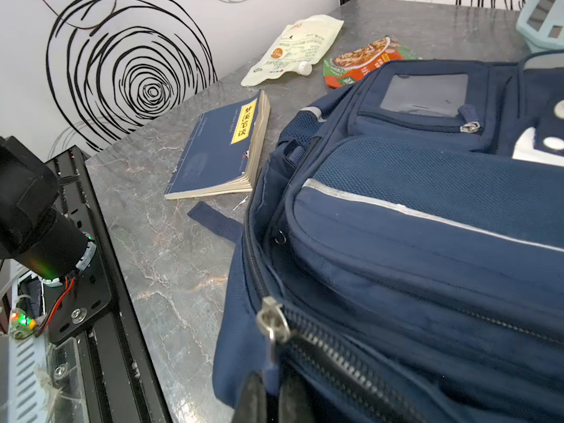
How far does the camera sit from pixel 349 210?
0.169 meters

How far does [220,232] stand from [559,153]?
0.300 meters

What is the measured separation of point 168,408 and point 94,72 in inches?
22.09

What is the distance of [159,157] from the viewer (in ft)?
1.558

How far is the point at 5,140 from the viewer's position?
0.847ft

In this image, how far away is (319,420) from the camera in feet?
0.280

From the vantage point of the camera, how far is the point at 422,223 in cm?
15.3

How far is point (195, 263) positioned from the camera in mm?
319

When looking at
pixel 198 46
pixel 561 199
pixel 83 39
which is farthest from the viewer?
pixel 198 46

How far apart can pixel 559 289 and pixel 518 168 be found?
75mm

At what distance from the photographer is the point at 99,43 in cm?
52.0

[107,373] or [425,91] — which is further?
[425,91]

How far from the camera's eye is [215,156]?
0.419 meters

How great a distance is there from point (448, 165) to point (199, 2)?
0.608m

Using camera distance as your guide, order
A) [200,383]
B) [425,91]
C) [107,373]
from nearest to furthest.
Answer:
[200,383]
[107,373]
[425,91]

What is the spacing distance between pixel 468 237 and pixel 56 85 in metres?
0.658

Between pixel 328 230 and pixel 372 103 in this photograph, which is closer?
pixel 328 230

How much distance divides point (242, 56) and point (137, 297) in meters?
0.575

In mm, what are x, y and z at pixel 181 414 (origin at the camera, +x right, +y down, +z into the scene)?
(-82, 153, 227)

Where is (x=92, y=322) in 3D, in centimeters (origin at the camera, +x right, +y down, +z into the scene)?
(-20.2, 11.1, 29.8)

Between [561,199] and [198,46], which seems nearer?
[561,199]

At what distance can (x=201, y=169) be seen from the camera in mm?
410

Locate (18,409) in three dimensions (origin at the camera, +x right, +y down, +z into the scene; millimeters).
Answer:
(-245, 172, 255)
